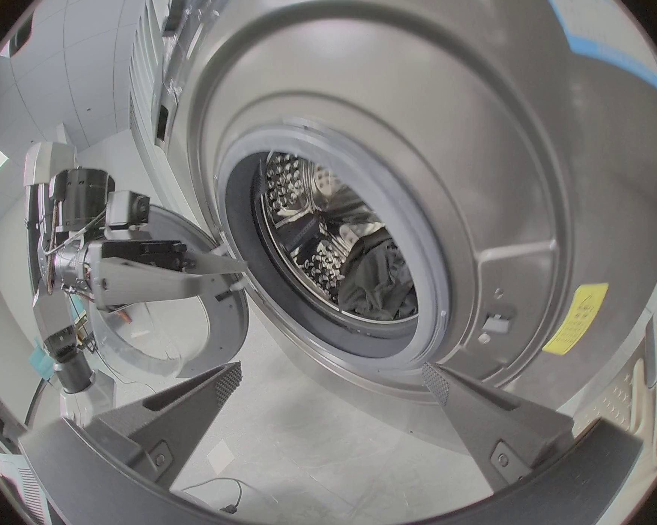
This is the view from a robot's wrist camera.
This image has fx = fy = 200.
Which object has the greater depth, the spot at (x=336, y=405) or the spot at (x=190, y=158)? Reply in plain English.
=> Given the spot at (x=336, y=405) and the spot at (x=190, y=158), the farther one from the lens is the spot at (x=336, y=405).
Could you estimate how far the spot at (x=409, y=416) is from the camera? (in inches) Reply in plain English.
=> Looking through the camera, the spot at (x=409, y=416) is about 10.7 inches away.
Need depth of the spot at (x=250, y=274) from the camera. (in inches) Reply in plain English.
=> The scene depth at the spot at (x=250, y=274) is 13.6 inches.
is the spot at (x=246, y=317) behind the spot at (x=375, y=377) depth-wise
Answer yes or no.
=> yes
Quick check: how far is the spot at (x=375, y=377) from the spot at (x=315, y=321)? (in inches) Reply in plain English.
=> The distance from the spot at (x=375, y=377) to the spot at (x=315, y=321) is 5.9 inches.
How far away from the viewer does the spot at (x=315, y=321) sit? (in inches) Reply in plain English.
=> From the lens, the spot at (x=315, y=321) is about 14.3 inches away.
How far do you reckon the spot at (x=190, y=158) is from the spot at (x=250, y=274)? (in inches) Reply in plain English.
=> A string stretched from the spot at (x=190, y=158) to the spot at (x=250, y=274) would measure 8.6 inches.
